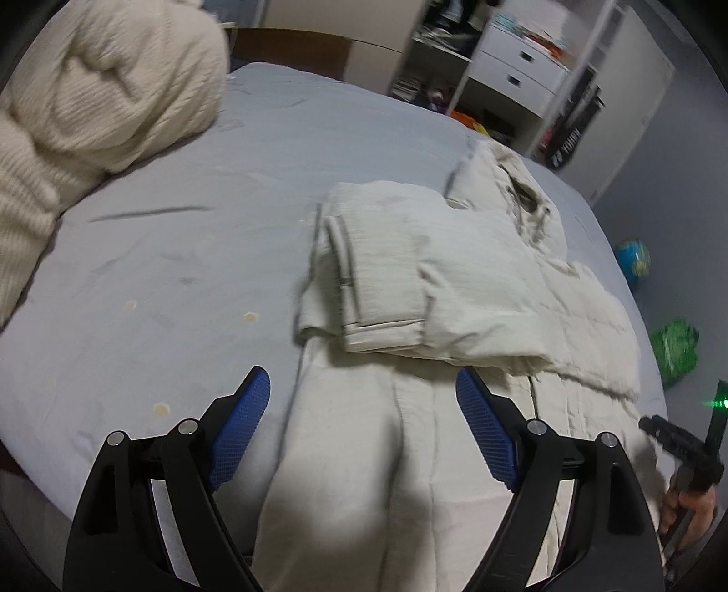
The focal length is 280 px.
Measure the straight-line distance from the large off-white garment at x=455, y=283 to point x=520, y=407. Tell me briefly.
roughly 0.158 meters
which of the bed at x=181, y=254 and the large off-white garment at x=455, y=283 does the camera see from farther away
Tell me briefly.
The bed is farther.
Give the depth of point x=426, y=521 relative to the camera. Tell me briefly.
Somewhere near 0.124 meters.
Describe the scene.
An off-white garment lies partly folded on a pale grey-blue bed, with a bunched cream textile at the left. Two black gripper fingers with blue pads reach in from the bottom, and a hand holds a black device at the right edge. Shelves and white drawers stand in the background.
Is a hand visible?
Yes, at the right edge.
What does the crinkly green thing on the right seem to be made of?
Thin plastic, it seems.
Guess how far point x=520, y=407 is from the lens. Tell me briefly.
Looks like 0.241 meters.
